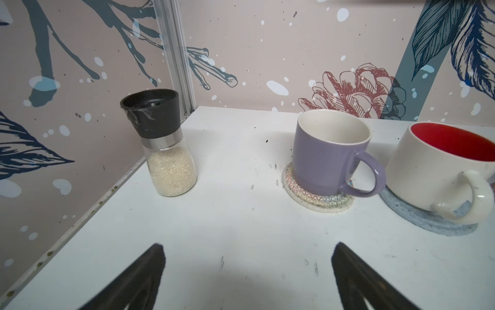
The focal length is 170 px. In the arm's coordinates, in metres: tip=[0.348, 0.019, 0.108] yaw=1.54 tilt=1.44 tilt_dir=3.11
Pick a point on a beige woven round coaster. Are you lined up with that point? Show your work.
Beige woven round coaster: at (334, 203)
Where the gripper would land if lowered straight down: below the picture
Gap right in the picture ≈ 0.118 m
Gap up in the picture ≈ 0.107 m
Picture right, in the arm's axes = (cos(yaw), sin(yaw)) = (cos(1.54), sin(1.54)) = (0.031, 1.000)
Picture up, in the arm's axes = (-sin(yaw), cos(yaw)) = (-1.000, 0.031)
Move = gap right × picture right + gap up × picture up = 0.118 × (0.031, 1.000) + 0.107 × (-1.000, 0.031) = (-0.103, 0.121) m
Target = tip + move = (0.348, 0.019) + (-0.103, 0.121) = (0.245, 0.140) m
Distance to move = √((-0.103)² + 0.121²) = 0.159 m
Lined up (within 0.02 m)? 0.159 ≥ 0.02, so no
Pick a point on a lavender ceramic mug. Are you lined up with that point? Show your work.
Lavender ceramic mug: at (320, 176)
Where the gripper would land if lowered straight down: below the picture
Gap right in the picture ≈ 0.094 m
Gap up in the picture ≈ 0.115 m
Picture right, in the arm's axes = (cos(yaw), sin(yaw)) = (cos(1.54), sin(1.54)) = (0.031, 1.000)
Picture up, in the arm's axes = (-sin(yaw), cos(yaw)) = (-1.000, 0.031)
Move = gap right × picture right + gap up × picture up = 0.094 × (0.031, 1.000) + 0.115 × (-1.000, 0.031) = (-0.112, 0.098) m
Target = tip + move = (0.348, 0.019) + (-0.112, 0.098) = (0.236, 0.117) m
Distance to move = √((-0.112)² + 0.098²) = 0.149 m
Lined up (within 0.02 m)? 0.149 ≥ 0.02, so no
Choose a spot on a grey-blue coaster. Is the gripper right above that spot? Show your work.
Grey-blue coaster: at (427, 220)
Where the gripper would land if lowered straight down: below the picture
Gap right in the picture ≈ 0.223 m
Gap up in the picture ≈ 0.082 m
Picture right, in the arm's axes = (cos(yaw), sin(yaw)) = (cos(1.54), sin(1.54)) = (0.031, 1.000)
Picture up, in the arm's axes = (-sin(yaw), cos(yaw)) = (-1.000, 0.031)
Move = gap right × picture right + gap up × picture up = 0.223 × (0.031, 1.000) + 0.082 × (-1.000, 0.031) = (-0.075, 0.226) m
Target = tip + move = (0.348, 0.019) + (-0.075, 0.226) = (0.273, 0.245) m
Distance to move = √((-0.075)² + 0.226²) = 0.238 m
Lined up (within 0.02 m)? 0.238 ≥ 0.02, so no
